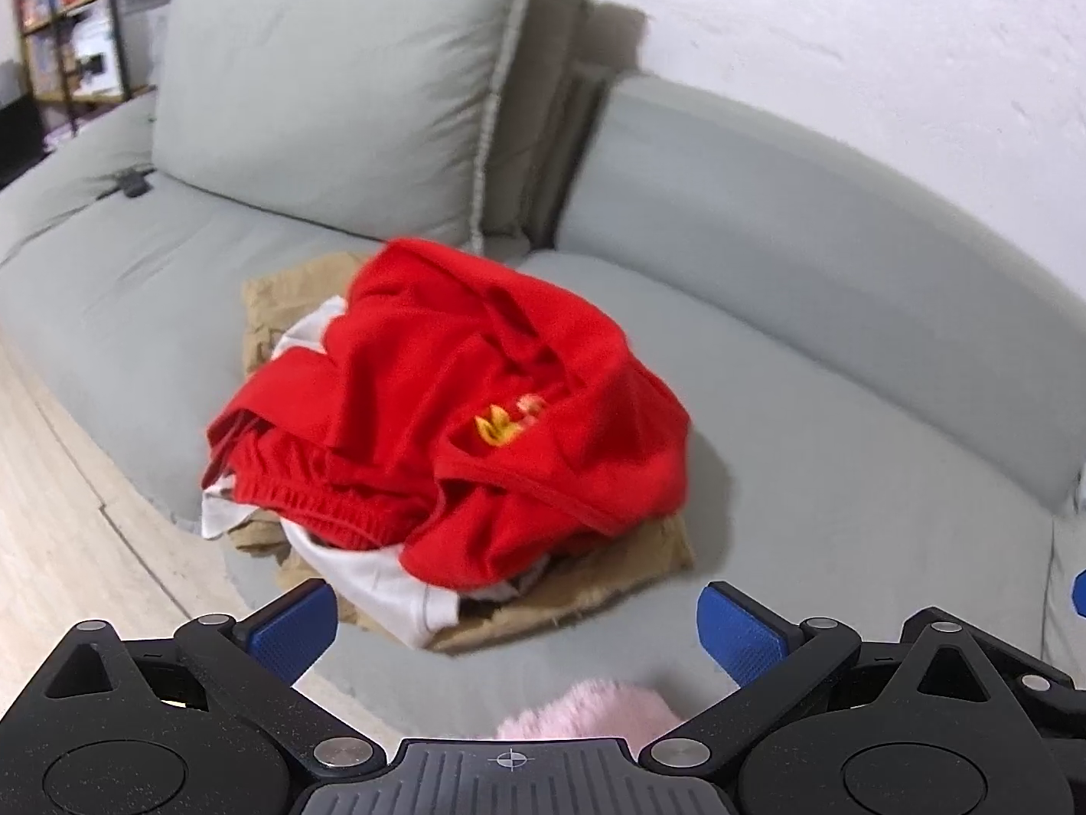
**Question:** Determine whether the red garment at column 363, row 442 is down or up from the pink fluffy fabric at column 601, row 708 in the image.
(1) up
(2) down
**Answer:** 1

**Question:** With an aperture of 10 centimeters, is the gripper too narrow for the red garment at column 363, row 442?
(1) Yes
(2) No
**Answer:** 1

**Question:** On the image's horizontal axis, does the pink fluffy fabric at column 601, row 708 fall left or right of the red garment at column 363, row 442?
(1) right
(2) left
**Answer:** 1

